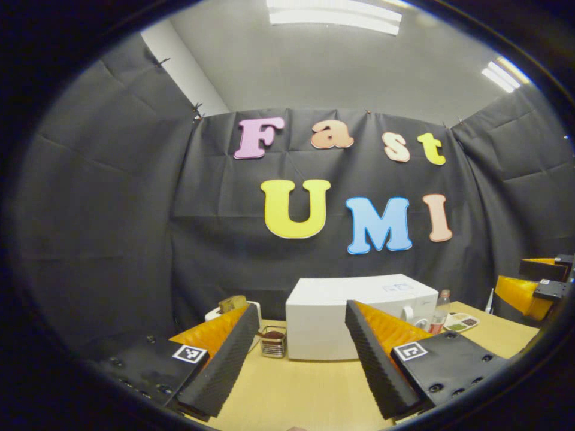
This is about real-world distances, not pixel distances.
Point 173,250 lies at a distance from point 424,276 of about 53.3 in.
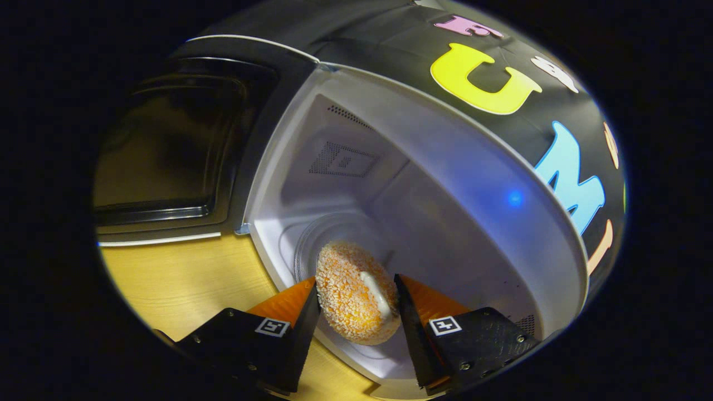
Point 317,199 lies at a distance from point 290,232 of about 2.7 in.
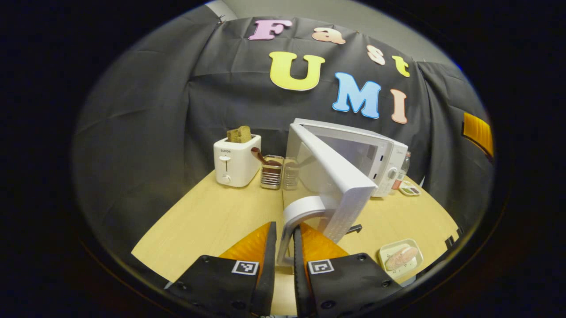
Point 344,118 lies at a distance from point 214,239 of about 37.9 in.
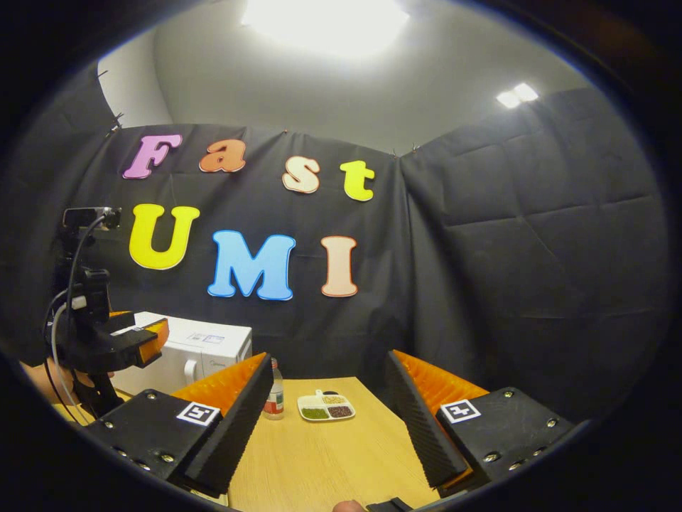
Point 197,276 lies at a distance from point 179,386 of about 22.5 in.
